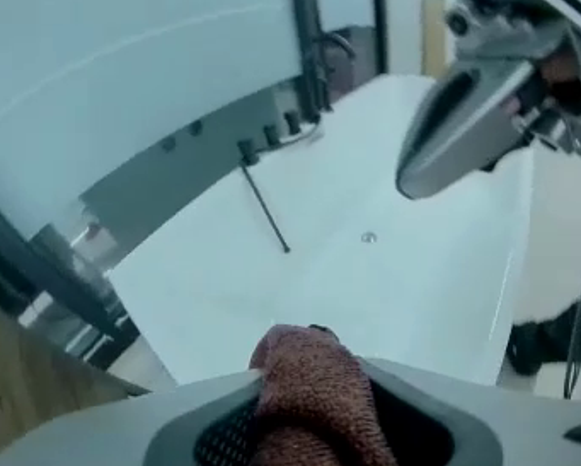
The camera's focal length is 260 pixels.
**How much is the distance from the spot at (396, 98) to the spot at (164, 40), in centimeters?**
~96.2 cm

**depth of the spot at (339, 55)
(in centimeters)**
It's about 146.7 cm away.

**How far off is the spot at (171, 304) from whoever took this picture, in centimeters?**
I'd say 47.4 cm.

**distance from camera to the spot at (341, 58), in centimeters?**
About 149.1 cm from the camera.

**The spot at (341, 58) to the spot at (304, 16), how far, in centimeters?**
Estimated: 45.4 cm.

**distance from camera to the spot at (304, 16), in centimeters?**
Maybe 112.2 cm.

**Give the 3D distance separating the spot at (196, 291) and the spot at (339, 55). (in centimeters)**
Estimated: 166.0 cm.

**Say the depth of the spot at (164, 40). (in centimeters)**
It's roughly 80.4 cm from the lens.

